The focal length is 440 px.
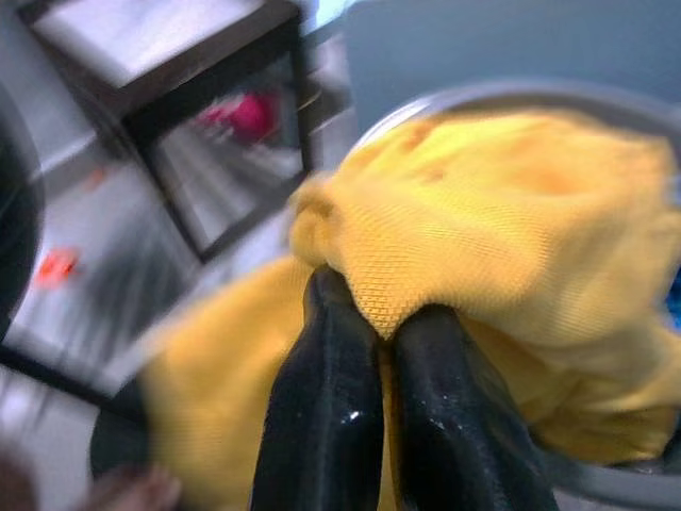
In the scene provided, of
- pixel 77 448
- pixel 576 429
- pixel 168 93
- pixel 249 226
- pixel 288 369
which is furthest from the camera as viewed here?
pixel 249 226

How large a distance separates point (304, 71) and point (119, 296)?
0.61m

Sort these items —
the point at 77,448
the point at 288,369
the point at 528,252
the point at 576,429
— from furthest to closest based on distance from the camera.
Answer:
the point at 77,448
the point at 576,429
the point at 528,252
the point at 288,369

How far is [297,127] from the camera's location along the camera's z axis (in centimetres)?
96.8

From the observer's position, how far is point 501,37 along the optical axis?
39.0cm

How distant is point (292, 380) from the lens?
2.50 inches

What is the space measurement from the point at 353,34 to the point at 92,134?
2.895 feet

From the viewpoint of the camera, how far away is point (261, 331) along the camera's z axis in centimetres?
11.3

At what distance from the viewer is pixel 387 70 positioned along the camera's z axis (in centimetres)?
41.3

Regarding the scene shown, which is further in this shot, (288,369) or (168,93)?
(168,93)

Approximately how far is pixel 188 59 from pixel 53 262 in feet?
2.02

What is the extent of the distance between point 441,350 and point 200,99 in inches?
27.27

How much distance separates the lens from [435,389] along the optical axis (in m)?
0.06

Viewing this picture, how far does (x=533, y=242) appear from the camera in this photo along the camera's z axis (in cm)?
9.2

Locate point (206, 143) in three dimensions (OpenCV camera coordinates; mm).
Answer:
(-363, -301, 1148)

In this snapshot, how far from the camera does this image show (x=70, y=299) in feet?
3.06

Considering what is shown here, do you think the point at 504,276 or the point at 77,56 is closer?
the point at 504,276

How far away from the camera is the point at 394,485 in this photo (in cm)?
6.5

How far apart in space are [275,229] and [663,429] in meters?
0.86

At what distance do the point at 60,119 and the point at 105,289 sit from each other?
0.39 metres

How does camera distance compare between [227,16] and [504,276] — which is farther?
[227,16]

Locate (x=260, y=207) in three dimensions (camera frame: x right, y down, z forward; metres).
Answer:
(-0.202, -0.120, 1.051)

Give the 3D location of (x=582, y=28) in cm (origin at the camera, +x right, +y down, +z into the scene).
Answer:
(21.2, -20.3, 38.2)
